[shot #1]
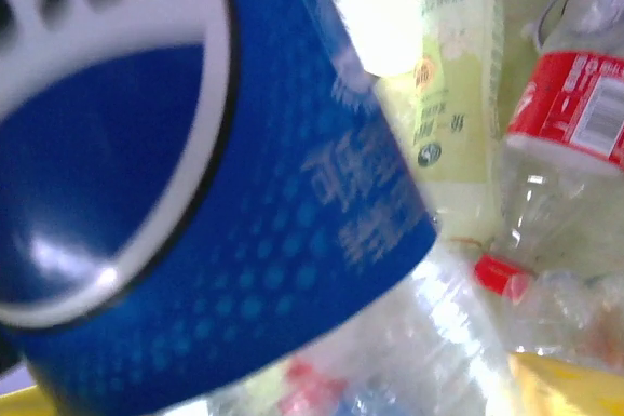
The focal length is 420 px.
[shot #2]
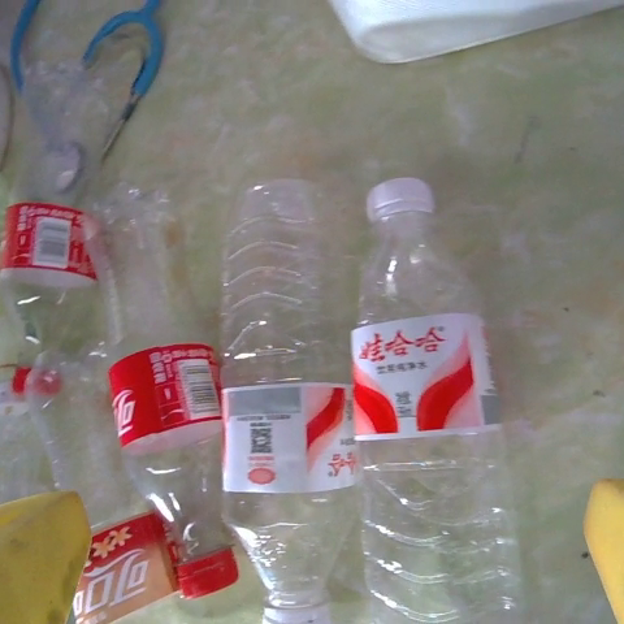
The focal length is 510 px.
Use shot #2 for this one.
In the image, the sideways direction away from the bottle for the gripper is left.
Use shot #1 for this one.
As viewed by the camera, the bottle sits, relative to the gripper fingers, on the right.
